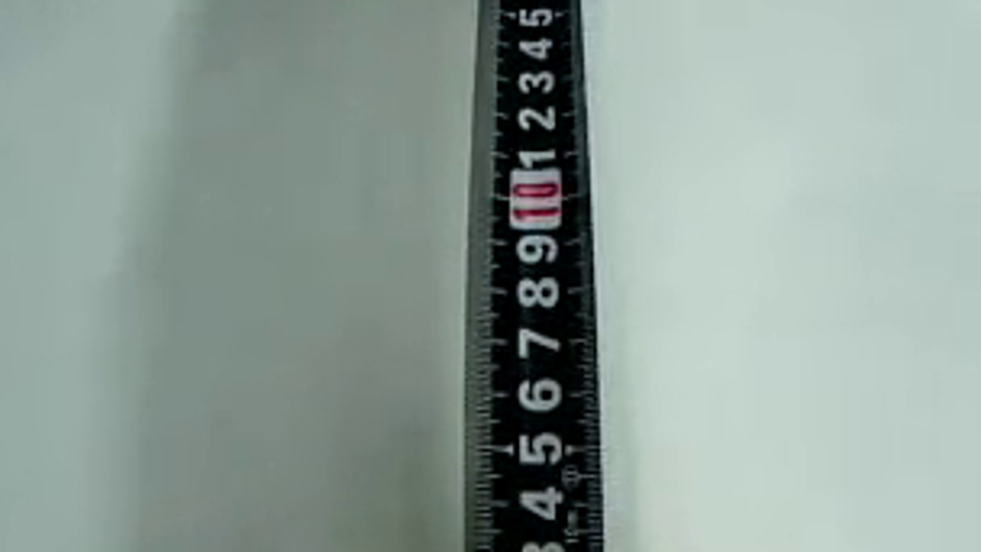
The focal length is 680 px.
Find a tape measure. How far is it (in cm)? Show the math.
Pixel: (537, 505)
Edge pixels: (472, 335), (595, 335)
Size in pixels = 595 − 472 = 123 px
Actual size ≈ 2.3 cm
Depth = focal length × actual size ÷ size in pixels = 680 × 2.3 ÷ 123 = 12.7 cm
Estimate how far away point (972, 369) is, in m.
0.137
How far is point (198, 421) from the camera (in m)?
0.138
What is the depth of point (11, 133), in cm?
16.3
